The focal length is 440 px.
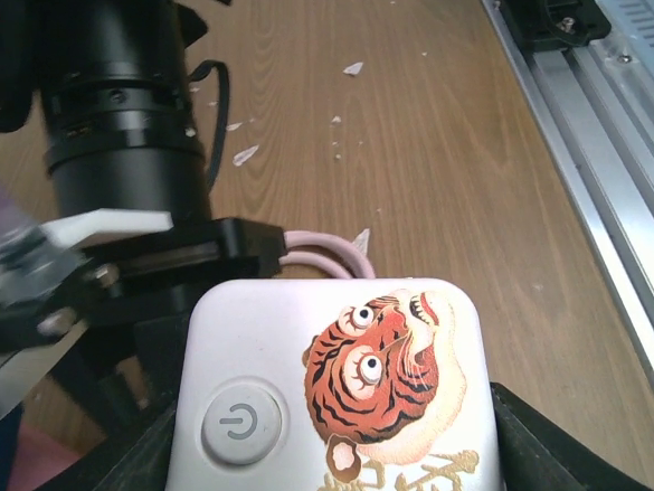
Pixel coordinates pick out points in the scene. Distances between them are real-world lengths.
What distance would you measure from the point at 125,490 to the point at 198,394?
0.057 ft

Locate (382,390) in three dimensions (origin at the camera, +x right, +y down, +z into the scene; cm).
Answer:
(1.0, 2.5, 7.4)

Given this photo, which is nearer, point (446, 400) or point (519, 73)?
point (446, 400)

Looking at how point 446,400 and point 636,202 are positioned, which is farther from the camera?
point 636,202

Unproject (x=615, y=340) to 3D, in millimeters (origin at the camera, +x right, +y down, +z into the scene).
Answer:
(147, 48, 217)

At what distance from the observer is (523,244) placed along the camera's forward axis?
25.4 centimetres

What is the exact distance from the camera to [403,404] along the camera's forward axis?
73mm

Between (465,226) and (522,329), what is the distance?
0.07 m

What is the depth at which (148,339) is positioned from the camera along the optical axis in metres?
0.14

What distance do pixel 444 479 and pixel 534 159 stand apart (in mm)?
267

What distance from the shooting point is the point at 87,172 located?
0.488ft

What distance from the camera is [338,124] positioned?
1.076ft

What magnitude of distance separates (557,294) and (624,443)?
0.251ft

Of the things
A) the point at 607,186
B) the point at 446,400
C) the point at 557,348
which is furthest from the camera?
the point at 607,186

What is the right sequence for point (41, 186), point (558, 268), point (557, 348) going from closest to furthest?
point (557, 348)
point (558, 268)
point (41, 186)

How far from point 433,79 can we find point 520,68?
0.222ft

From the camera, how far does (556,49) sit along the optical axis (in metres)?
0.35

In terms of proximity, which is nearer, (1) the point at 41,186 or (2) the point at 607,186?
(2) the point at 607,186

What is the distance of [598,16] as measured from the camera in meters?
0.35

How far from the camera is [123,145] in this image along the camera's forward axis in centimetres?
15.0

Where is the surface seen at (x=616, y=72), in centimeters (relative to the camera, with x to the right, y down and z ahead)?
(21.6, -12.9, 32.3)

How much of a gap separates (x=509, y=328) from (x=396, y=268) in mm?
69

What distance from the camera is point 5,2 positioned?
12.8cm
